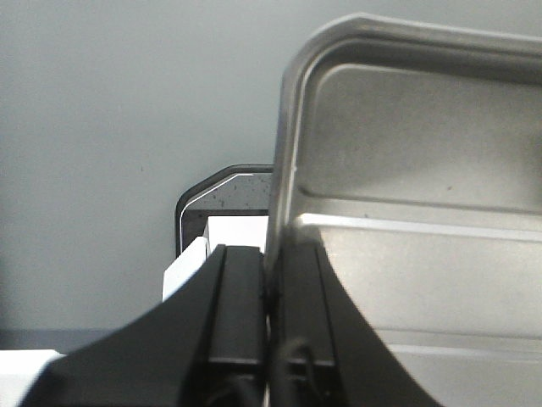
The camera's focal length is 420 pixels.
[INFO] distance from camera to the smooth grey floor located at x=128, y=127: 89.9 centimeters
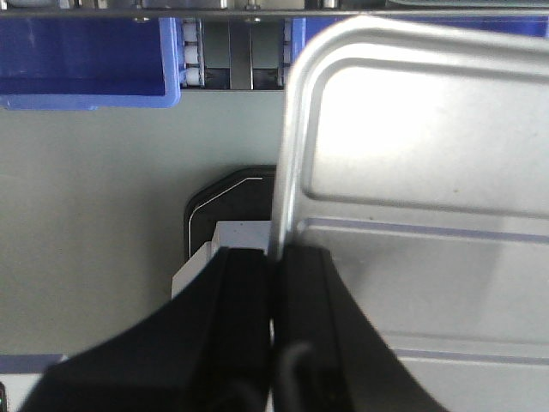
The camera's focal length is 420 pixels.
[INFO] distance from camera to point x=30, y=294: 118.0 centimeters
